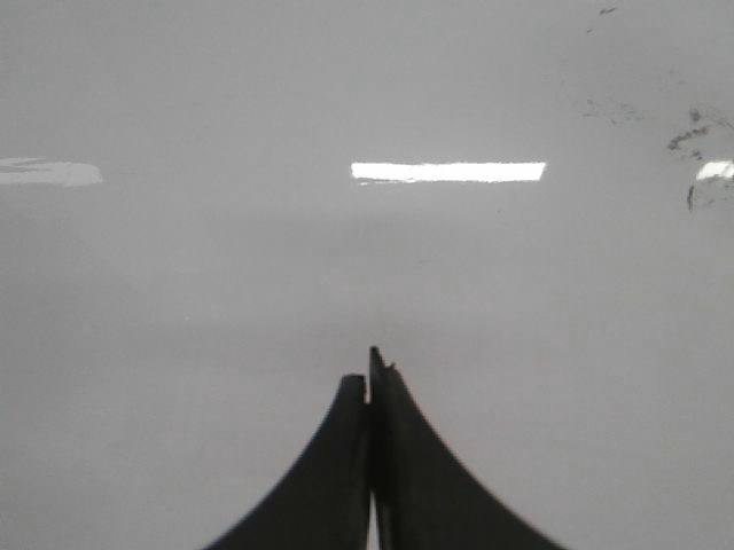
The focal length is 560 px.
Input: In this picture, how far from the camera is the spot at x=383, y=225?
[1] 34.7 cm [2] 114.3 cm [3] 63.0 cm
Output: [1]
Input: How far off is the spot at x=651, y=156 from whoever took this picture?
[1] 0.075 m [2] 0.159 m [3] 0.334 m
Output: [3]
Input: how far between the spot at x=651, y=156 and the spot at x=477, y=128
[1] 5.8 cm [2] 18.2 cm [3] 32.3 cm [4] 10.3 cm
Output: [4]
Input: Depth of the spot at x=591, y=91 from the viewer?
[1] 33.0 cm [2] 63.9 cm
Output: [1]
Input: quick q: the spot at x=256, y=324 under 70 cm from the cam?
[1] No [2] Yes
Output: [2]
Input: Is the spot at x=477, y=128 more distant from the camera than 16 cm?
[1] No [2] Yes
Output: [2]
